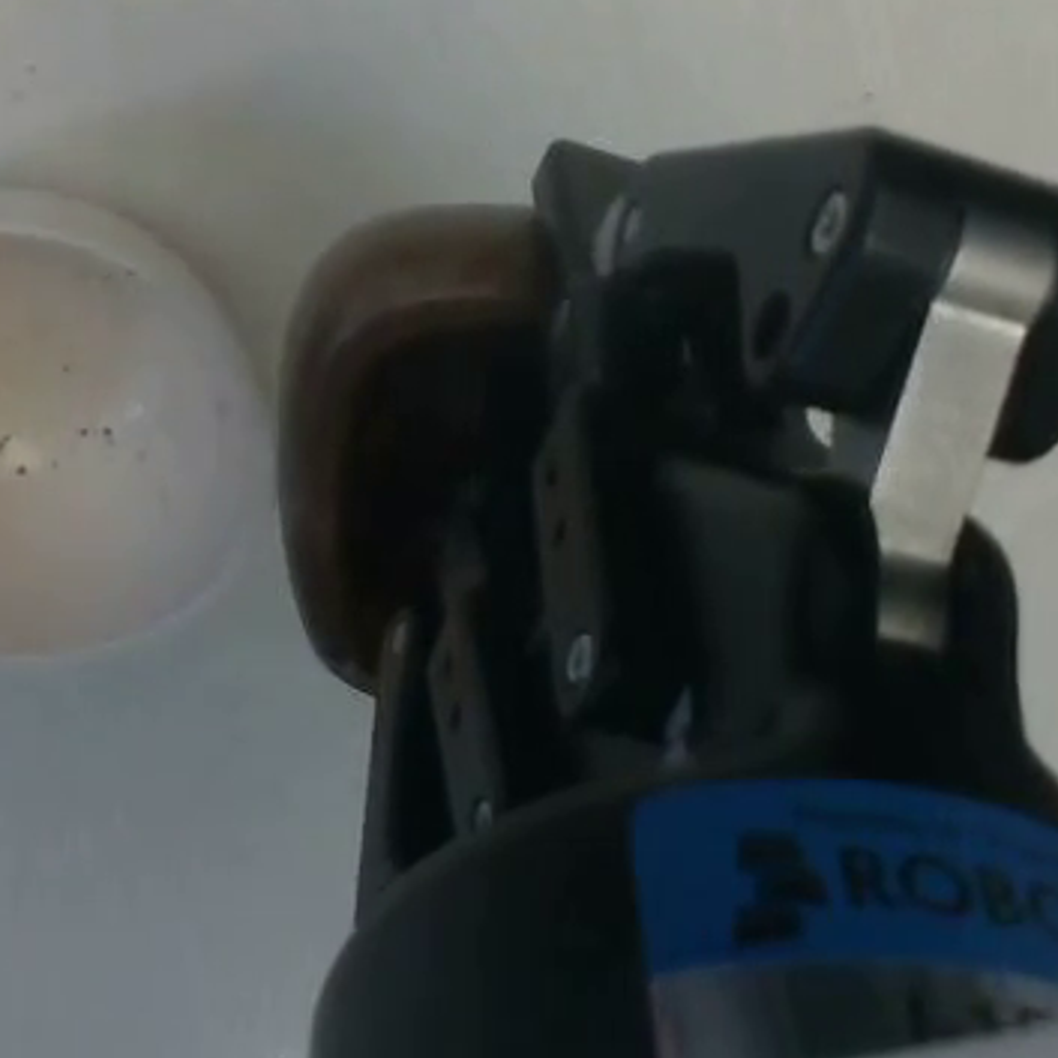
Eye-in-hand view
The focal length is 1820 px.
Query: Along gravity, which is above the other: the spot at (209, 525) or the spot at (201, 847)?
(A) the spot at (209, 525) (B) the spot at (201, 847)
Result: (A) the spot at (209, 525)
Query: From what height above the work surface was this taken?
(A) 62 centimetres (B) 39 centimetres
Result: (B) 39 centimetres
